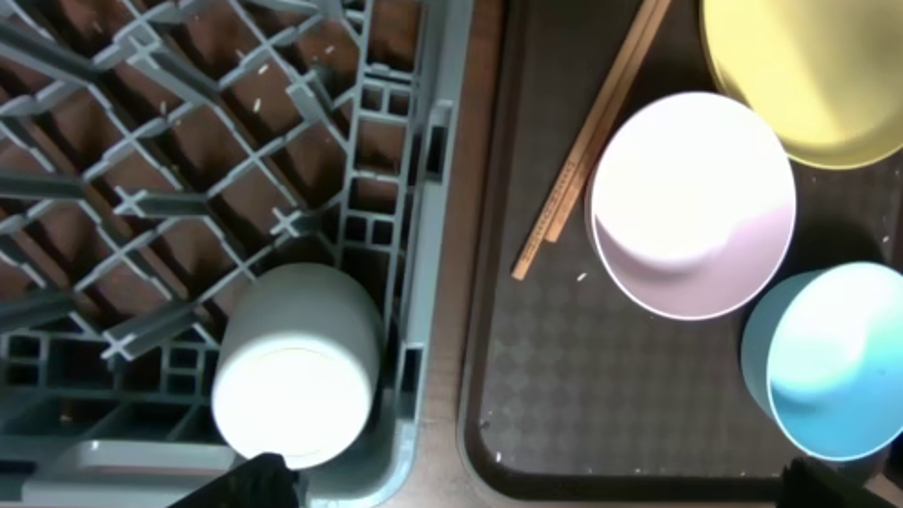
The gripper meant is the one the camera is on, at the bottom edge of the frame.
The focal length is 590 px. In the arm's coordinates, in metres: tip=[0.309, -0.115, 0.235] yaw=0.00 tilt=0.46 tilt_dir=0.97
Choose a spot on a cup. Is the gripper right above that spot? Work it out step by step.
Cup: pixel (297, 381)
Where the gripper would land: (428, 336)
Gap right in the picture: about -0.049 m
Gap up in the picture: about -0.014 m
Picture right, in the arm's axes = (cos(yaw), sin(yaw)) = (cos(0.00), sin(0.00)) = (1.000, 0.000)
Picture up, in the arm's axes = (-sin(yaw), cos(yaw)) = (0.000, 1.000)
Move = gap right * picture right + gap up * picture up = -0.049 * (1.000, 0.000) + (-0.014) * (0.000, 1.000) = (-0.049, -0.014) m
Goal = tip + move = (0.309, -0.115) + (-0.049, -0.014) = (0.260, -0.129) m
Distance to move = sqrt((-0.049)^2 + (-0.014)^2) = 0.051 m
Lined up (within 0.02 m)? 0.051 >= 0.02, so no
